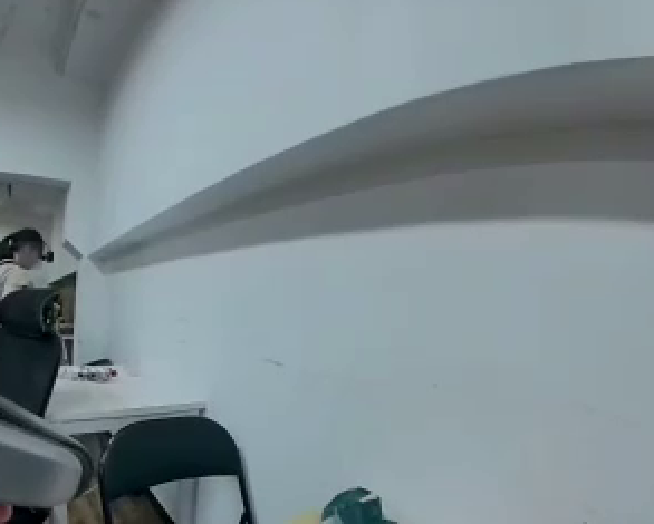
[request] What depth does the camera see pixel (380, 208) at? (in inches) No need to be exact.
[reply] 31 inches
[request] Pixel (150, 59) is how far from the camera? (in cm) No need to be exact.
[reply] 175 centimeters
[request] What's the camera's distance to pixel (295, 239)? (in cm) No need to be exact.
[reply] 96 centimeters
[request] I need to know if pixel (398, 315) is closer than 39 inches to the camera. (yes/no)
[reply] yes
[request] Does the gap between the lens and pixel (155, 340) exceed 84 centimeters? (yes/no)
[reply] yes
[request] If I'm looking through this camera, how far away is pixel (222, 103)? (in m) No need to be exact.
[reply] 1.03 meters
